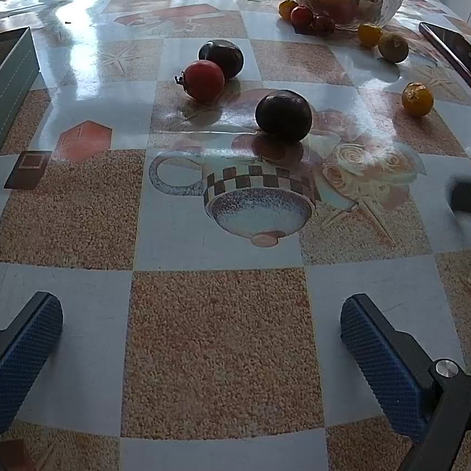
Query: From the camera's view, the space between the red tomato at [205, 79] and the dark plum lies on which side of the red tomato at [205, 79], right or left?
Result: Right.
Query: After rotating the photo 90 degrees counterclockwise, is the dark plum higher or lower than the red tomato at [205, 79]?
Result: Higher.
